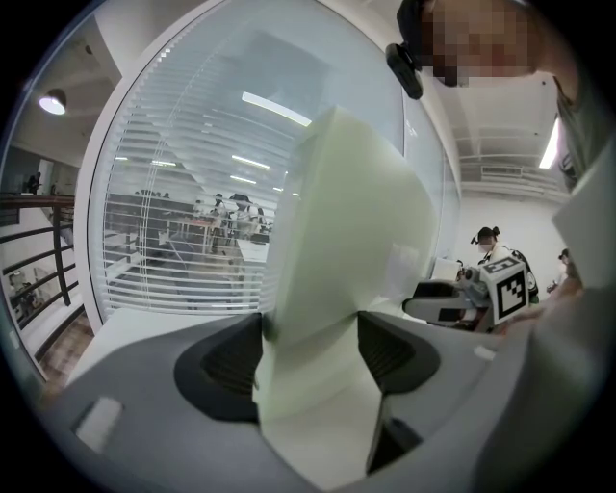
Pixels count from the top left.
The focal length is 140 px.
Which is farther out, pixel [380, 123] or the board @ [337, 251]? Pixel [380, 123] is further.
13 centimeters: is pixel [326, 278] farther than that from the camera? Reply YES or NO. NO
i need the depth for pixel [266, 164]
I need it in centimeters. Around 33 centimeters.
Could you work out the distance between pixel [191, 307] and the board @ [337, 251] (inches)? They're about 16 inches apart.
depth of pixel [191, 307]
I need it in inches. Looks like 11 inches.
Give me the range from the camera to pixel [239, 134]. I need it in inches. Around 11 inches.
